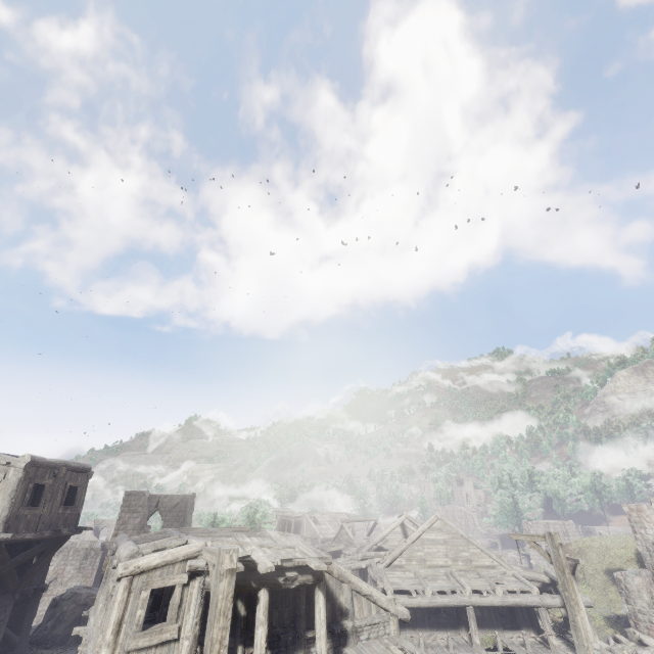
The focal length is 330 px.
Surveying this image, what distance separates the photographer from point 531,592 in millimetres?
18875

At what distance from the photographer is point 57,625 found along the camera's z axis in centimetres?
1917

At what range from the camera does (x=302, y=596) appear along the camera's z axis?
1351cm

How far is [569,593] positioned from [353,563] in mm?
19386

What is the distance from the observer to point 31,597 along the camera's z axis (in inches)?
687

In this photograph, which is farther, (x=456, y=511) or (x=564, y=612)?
(x=456, y=511)

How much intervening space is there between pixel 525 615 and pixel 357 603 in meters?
13.1

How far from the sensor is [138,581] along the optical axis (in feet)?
32.1

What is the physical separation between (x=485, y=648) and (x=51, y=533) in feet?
75.8

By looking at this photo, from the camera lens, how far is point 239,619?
12094 millimetres

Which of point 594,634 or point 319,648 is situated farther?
point 594,634

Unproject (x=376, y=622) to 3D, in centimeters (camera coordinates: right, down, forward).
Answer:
(221, 1317, 1455)

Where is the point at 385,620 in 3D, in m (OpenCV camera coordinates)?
(2.66, 13.29, 14.80)

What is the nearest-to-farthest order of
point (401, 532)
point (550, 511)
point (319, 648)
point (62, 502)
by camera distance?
point (319, 648)
point (62, 502)
point (401, 532)
point (550, 511)

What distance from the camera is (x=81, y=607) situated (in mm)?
20297

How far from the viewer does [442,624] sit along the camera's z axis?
1942 cm

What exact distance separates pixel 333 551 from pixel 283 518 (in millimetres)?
16634

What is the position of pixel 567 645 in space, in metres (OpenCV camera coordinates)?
(13.60, 17.99, 18.48)

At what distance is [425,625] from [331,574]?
1000cm

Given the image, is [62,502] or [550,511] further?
[550,511]

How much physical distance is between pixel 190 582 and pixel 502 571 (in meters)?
20.0

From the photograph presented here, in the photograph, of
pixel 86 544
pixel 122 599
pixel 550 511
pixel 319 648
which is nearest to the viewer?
pixel 122 599

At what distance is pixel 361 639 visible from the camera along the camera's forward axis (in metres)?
14.0
